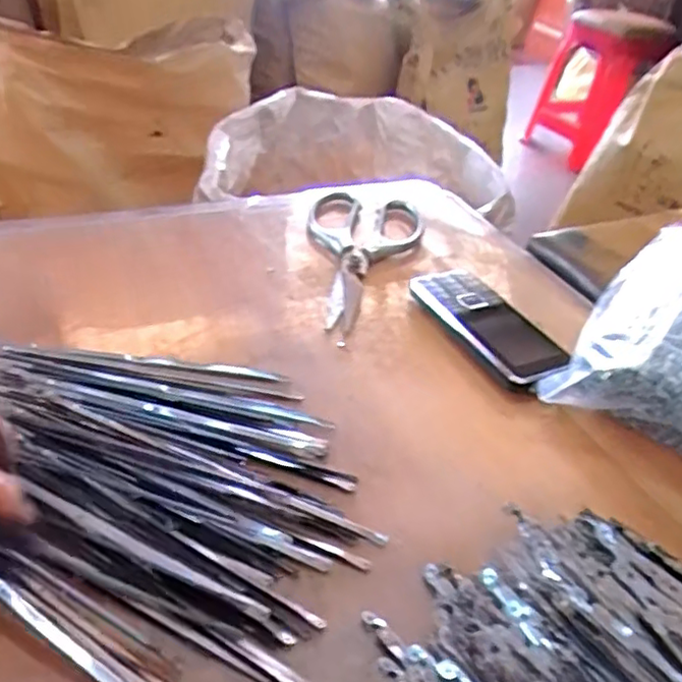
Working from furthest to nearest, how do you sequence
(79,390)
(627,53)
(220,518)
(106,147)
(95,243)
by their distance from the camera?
(627,53) > (106,147) > (95,243) > (79,390) > (220,518)

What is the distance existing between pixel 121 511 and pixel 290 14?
6.251 ft

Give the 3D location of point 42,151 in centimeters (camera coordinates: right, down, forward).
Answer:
(-36.8, -23.4, 81.4)

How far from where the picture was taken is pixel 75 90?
0.802 m

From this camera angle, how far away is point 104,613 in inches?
10.34

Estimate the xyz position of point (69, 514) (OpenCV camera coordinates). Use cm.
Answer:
(-11.9, 7.6, 29.0)

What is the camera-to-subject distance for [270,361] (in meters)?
0.419

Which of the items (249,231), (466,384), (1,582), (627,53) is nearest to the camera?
(1,582)

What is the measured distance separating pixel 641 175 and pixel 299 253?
127.1cm

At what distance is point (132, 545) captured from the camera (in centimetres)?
28.5

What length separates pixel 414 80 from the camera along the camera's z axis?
72.70 inches

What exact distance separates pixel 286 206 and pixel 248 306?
0.155 m

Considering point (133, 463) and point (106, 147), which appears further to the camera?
point (106, 147)

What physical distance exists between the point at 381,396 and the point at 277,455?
0.082m

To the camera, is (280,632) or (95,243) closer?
(280,632)

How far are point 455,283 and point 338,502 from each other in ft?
0.674

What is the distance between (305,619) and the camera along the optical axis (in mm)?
275

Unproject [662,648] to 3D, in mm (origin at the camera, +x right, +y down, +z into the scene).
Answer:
(120, 115, 248)

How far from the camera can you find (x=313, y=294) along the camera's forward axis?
1.551 ft

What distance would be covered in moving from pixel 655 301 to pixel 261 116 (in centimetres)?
54.6

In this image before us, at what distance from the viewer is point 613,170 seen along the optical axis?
155.6 cm

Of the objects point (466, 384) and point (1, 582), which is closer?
point (1, 582)

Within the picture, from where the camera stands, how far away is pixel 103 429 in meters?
0.328
